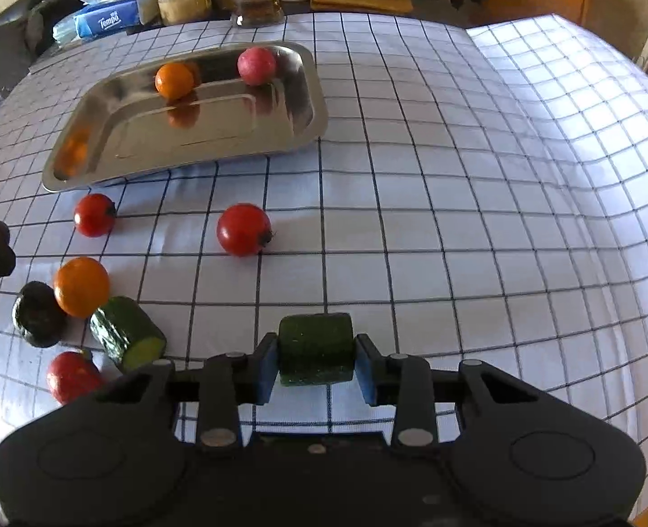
What's the camera's distance to point (379,367) (m)? roughly 0.096 m
How much distance separates the camera from point (573,108) (m)? roughly 0.299 m
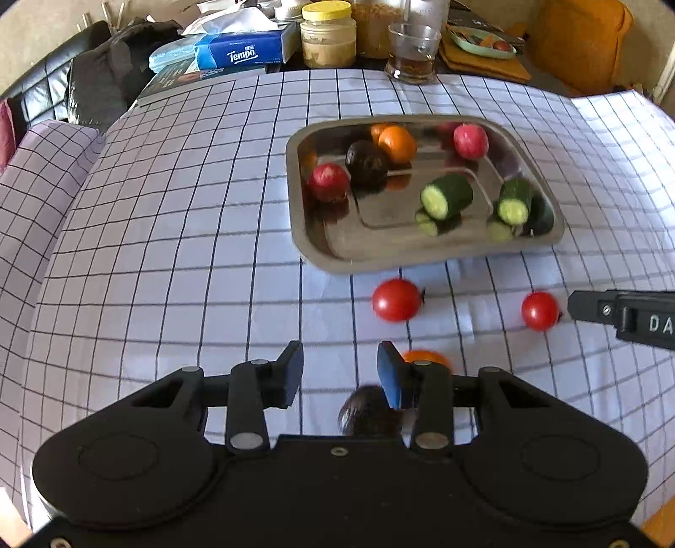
What's the camera's distance to point (137,130) (m)? roughly 0.390 m
How much distance separates the camera from point (164,69) (m)? roughly 0.471 m
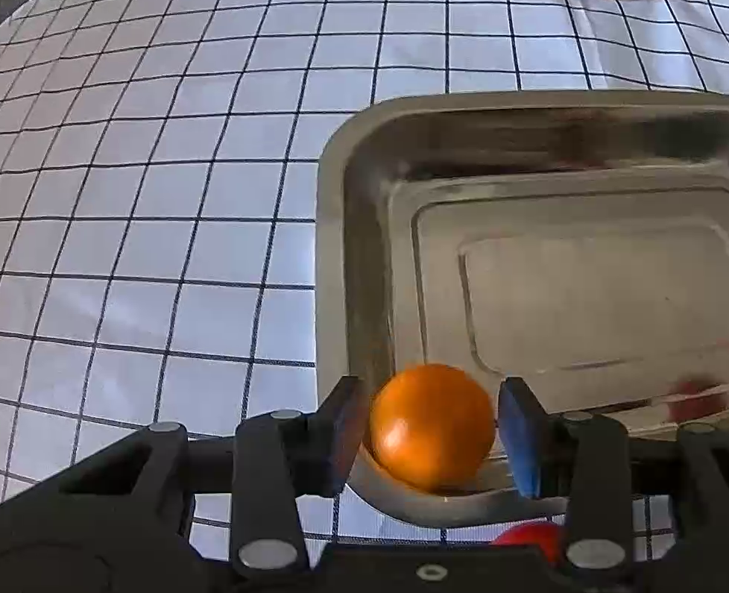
What's the camera's distance to point (548,59) (m)? roughly 0.299 m
How much distance separates the camera from point (152,341) (m)? roughly 0.245 m
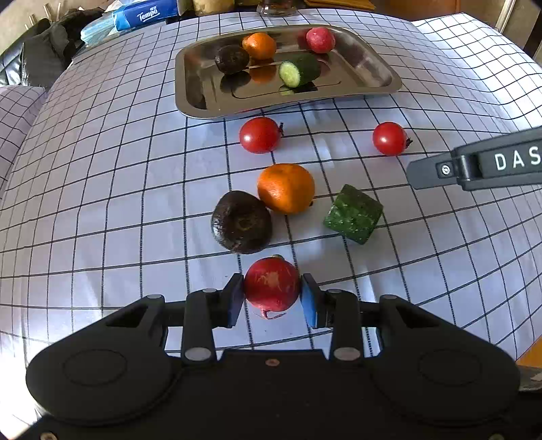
What's the camera's distance to point (259,381) (m)? roughly 0.051 m
How much distance separates the camera from point (143,253) (m)? roughly 0.189 m
